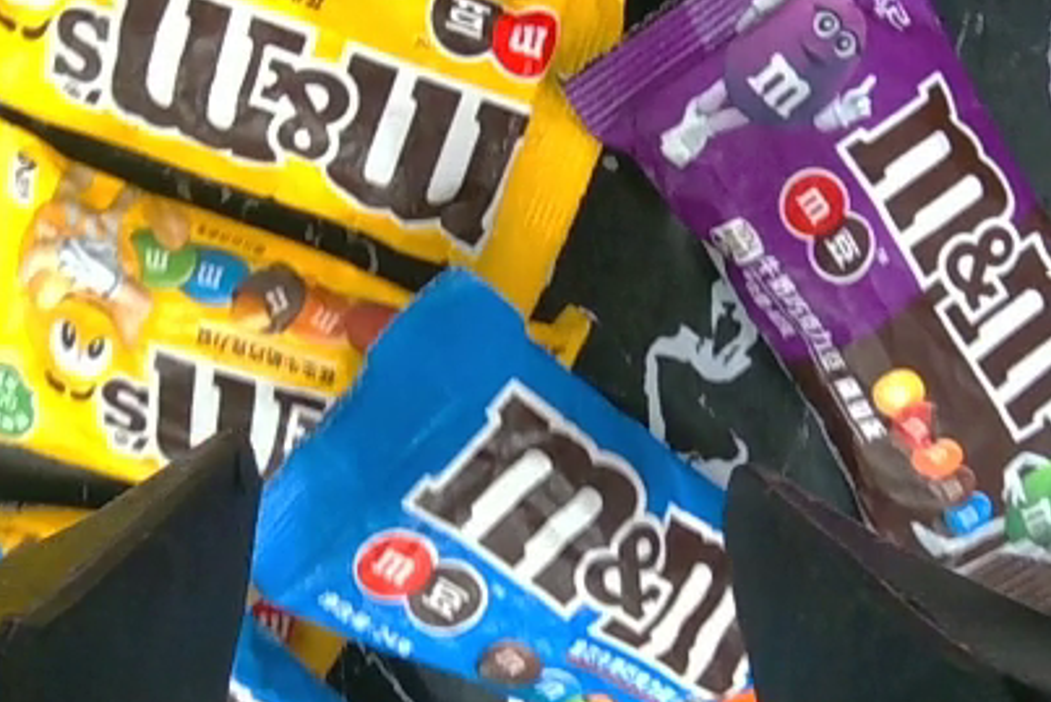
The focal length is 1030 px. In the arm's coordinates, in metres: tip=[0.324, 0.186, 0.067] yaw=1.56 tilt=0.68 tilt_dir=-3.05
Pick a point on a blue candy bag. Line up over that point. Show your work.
Blue candy bag: pixel (478, 520)
Spot straight below the gripper: (487, 465)
Offset right in the picture ~ -0.001 m
Offset up in the picture ~ -0.010 m
Picture right, in the arm's axes = (cos(yaw), sin(yaw)) = (cos(1.56), sin(1.56)) = (0.011, 1.000)
Picture up, in the arm's axes = (-sin(yaw), cos(yaw)) = (-1.000, 0.011)
Move = offset right * picture right + offset up * picture up = -0.001 * (0.011, 1.000) + (-0.010) * (-1.000, 0.011) = (0.010, -0.001) m
Goal = tip + move = (0.324, 0.186) + (0.010, -0.001) = (0.334, 0.185) m
Distance to move = sqrt(0.010**2 + (-0.001)**2) = 0.010 m
Already lined up (within 0.02 m)? 0.010 < 0.02, so yes
